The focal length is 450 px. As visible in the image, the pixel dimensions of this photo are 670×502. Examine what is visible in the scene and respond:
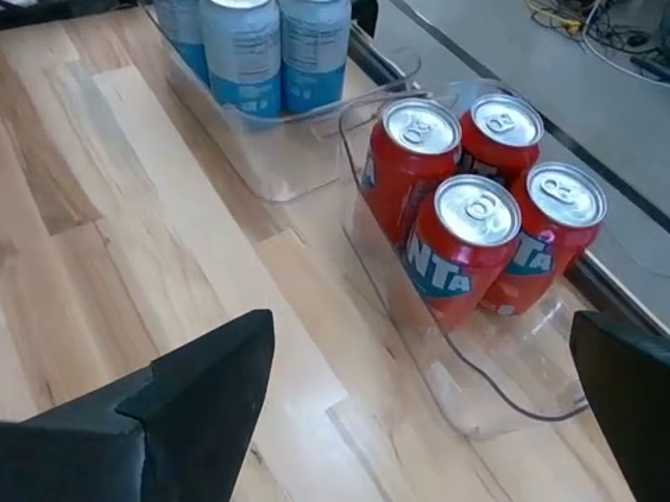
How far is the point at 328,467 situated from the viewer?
0.299m

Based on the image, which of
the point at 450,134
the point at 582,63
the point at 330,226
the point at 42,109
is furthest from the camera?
the point at 582,63

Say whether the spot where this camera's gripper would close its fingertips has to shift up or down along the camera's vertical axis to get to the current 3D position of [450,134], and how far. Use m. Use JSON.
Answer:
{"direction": "up", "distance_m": 0.098}

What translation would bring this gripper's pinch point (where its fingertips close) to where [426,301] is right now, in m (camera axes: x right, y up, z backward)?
(0.042, -0.016, -0.197)

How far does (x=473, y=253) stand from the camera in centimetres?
26.0

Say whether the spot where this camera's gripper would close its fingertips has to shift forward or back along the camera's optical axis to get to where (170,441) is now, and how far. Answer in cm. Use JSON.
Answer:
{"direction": "back", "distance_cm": 4.1}

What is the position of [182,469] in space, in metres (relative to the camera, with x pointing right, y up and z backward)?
(-0.023, -0.033, -0.070)

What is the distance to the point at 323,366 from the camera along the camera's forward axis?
33.7 cm

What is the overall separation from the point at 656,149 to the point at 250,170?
82.56 inches

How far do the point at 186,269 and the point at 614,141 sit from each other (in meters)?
2.066

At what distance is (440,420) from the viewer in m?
0.320

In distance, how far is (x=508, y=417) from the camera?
0.324 meters

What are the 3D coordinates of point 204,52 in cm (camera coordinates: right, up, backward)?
(-11.6, 17.9, -42.0)

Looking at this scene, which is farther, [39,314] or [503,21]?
[503,21]

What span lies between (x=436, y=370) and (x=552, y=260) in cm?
12.0

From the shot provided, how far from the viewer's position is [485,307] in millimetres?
357

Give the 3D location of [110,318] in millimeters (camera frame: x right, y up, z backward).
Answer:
(-162, -49, -346)

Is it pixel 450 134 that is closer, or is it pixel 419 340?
pixel 450 134

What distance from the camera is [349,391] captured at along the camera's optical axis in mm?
328

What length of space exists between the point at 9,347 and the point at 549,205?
0.373m

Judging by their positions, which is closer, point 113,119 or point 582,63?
point 113,119

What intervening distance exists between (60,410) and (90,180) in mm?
399

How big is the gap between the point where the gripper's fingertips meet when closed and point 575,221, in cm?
21.1

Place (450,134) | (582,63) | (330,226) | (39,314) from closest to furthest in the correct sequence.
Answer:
(450,134) → (39,314) → (330,226) → (582,63)

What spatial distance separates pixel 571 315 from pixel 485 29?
233.0cm

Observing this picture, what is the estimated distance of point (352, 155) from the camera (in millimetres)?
454

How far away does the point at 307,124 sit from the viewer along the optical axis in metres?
0.479
